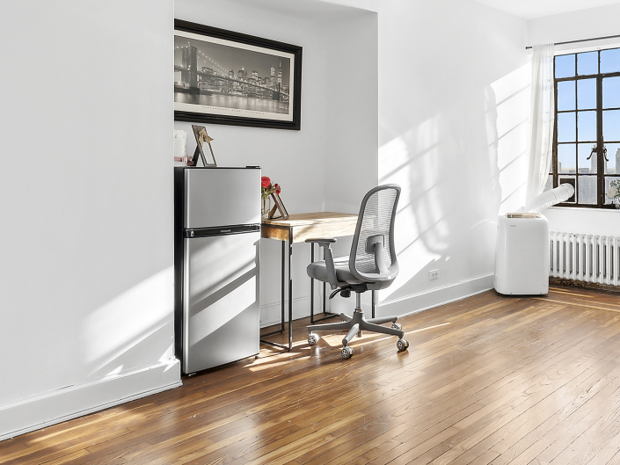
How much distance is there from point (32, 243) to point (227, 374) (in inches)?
50.8

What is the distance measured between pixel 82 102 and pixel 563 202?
467 centimetres

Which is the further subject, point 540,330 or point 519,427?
point 540,330

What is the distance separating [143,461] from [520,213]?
417 cm

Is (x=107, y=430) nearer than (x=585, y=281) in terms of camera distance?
Yes

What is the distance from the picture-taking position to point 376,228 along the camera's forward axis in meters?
4.08

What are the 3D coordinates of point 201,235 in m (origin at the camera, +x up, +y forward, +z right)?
(0.00, 3.68, -0.58)

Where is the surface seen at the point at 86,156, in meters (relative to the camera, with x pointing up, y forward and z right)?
(0.38, 3.21, -1.05)

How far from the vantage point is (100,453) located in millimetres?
2855

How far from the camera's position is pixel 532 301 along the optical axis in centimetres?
539

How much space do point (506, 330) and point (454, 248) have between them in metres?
1.20

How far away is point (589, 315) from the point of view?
4.81m

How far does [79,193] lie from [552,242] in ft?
14.9

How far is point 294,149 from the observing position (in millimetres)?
4917

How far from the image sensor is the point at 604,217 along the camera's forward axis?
18.8 ft

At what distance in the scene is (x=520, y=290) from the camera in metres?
5.54

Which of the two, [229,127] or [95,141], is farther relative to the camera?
[229,127]

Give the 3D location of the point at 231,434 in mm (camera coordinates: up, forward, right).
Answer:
(-874, 2940, -319)

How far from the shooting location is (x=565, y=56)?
19.6 ft

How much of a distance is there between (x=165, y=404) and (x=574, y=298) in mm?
3726

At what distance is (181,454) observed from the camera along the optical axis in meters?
2.78

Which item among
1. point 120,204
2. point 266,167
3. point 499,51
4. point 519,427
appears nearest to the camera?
point 519,427

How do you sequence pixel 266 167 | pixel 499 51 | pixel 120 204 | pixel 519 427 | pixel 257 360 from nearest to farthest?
1. pixel 519 427
2. pixel 120 204
3. pixel 257 360
4. pixel 266 167
5. pixel 499 51
